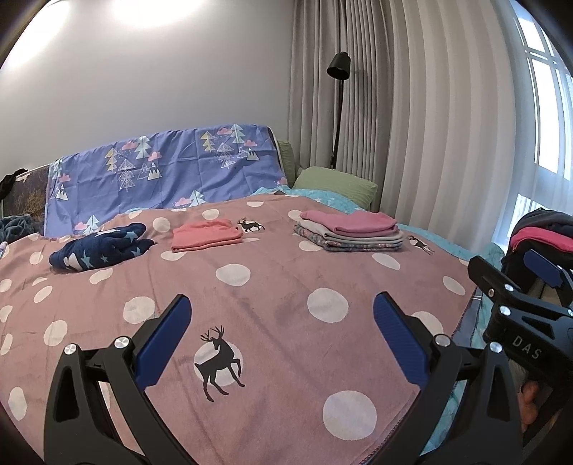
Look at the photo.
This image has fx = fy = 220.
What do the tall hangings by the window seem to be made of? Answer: They seem to be made of fabric.
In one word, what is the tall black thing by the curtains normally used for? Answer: Lighting
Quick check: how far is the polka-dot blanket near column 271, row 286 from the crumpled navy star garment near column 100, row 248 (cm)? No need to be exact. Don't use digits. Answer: forty-seven centimetres
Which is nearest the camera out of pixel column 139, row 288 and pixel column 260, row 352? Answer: pixel column 260, row 352
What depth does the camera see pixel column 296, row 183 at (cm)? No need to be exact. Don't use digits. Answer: one hundred forty centimetres
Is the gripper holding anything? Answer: No, it's empty.
